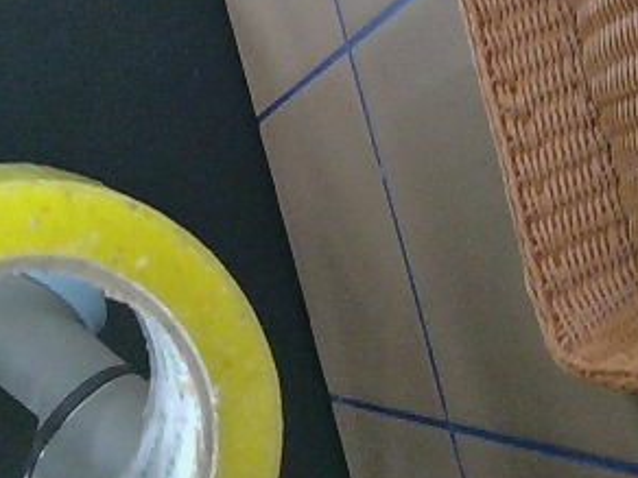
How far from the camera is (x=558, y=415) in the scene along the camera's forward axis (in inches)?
32.80

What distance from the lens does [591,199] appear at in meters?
0.662

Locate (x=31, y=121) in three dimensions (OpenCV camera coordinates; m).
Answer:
(-0.398, -0.163, 1.368)

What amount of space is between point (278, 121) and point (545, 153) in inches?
27.72

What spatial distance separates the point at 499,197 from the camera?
0.833 meters

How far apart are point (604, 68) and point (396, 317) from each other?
516 mm

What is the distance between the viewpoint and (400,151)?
3.248 ft

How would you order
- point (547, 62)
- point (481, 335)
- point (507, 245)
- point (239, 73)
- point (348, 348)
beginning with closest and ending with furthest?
point (547, 62)
point (507, 245)
point (481, 335)
point (348, 348)
point (239, 73)

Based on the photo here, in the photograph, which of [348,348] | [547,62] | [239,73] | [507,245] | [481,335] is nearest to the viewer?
[547,62]

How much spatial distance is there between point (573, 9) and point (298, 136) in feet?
2.153

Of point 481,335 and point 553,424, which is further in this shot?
point 481,335

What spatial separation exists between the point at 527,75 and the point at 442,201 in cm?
28.1

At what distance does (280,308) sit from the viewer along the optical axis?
1440 millimetres

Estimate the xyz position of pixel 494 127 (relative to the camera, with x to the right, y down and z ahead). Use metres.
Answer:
(0.114, -0.073, 0.667)

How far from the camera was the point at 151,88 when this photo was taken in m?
1.419

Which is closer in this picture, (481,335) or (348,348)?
(481,335)

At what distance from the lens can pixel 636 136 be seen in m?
0.625

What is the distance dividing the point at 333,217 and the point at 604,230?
0.590 m

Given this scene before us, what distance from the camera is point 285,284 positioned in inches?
56.86

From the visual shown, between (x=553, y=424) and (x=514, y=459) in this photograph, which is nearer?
(x=553, y=424)

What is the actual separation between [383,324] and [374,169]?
0.641 feet

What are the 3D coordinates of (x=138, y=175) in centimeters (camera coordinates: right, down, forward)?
(-25.3, -8.9, 140.4)

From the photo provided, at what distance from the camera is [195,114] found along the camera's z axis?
1433mm
